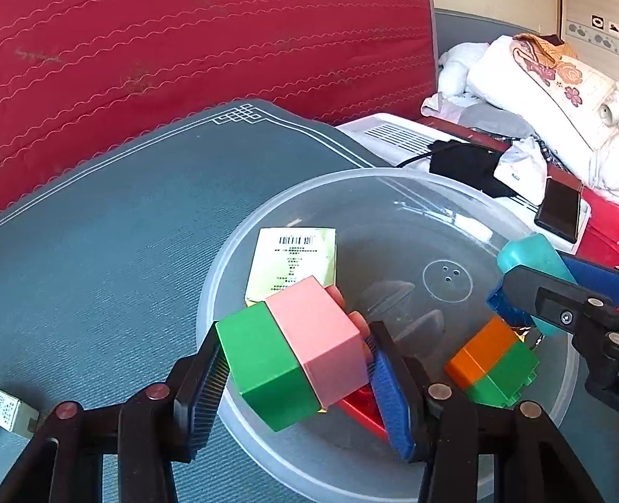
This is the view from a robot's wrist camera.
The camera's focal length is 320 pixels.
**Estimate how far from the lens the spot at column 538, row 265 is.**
~0.123 m

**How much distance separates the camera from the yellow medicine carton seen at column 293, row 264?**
~0.165 m

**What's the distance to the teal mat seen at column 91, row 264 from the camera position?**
~0.240 m

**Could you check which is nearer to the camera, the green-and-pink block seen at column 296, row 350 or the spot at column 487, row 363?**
the green-and-pink block seen at column 296, row 350

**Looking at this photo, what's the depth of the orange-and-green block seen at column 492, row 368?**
~0.132 m

